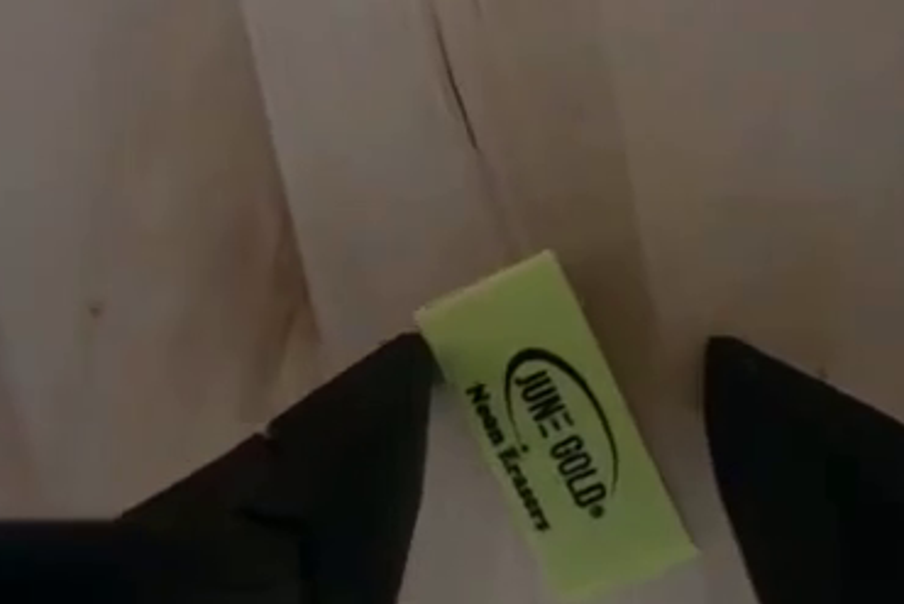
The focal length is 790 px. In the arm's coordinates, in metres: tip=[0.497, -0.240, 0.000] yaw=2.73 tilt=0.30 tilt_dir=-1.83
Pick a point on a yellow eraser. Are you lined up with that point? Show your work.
Yellow eraser: pixel (553, 426)
Going straight down, the gripper lands at: (581, 382)
Gap right in the image ≈ -0.004 m
Gap up in the image ≈ -0.005 m
Image right, in the arm's axes = (cos(yaw), sin(yaw)) = (cos(2.73), sin(2.73)) = (-0.916, 0.400)
Image up, in the arm's axes = (-sin(yaw), cos(yaw)) = (-0.400, -0.916)
Move = gap right · image right + gap up · image up = -0.004 · (-0.916, 0.400) + (-0.005) · (-0.400, -0.916) = (0.006, 0.003) m
Target = tip + move = (0.497, -0.240) + (0.006, 0.003) = (0.503, -0.237) m
Length of the move = √(0.006² + 0.003²) = 0.007 m
Lined up (within 0.02 m)? 0.007 < 0.02, so yes
